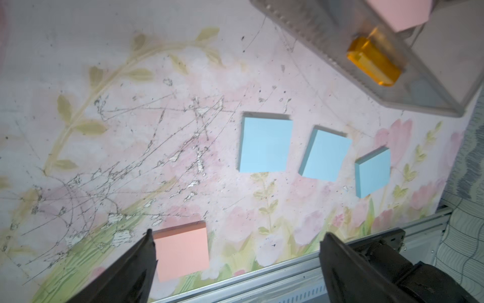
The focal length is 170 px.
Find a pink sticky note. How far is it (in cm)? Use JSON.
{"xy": [180, 242], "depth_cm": 25.0}
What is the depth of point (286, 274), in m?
0.355
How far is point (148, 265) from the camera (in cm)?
9.0
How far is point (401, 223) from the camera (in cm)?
43.9
